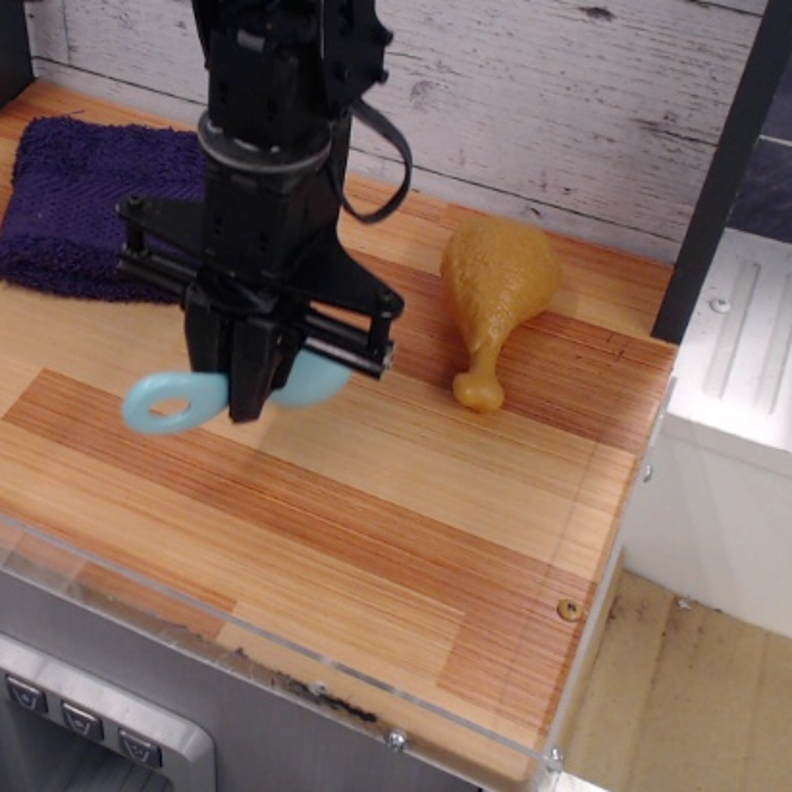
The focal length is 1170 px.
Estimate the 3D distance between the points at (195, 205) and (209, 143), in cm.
5.6
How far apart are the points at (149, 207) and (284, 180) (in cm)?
7.0
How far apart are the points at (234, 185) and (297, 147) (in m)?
0.024
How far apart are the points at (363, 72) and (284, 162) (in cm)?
3.5
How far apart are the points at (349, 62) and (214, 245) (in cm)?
7.5
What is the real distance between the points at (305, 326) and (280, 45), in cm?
9.8
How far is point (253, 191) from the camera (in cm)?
34.7
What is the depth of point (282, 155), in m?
0.334
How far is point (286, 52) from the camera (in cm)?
31.3
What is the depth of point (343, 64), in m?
0.321
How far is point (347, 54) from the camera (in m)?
0.321
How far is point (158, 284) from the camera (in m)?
0.401
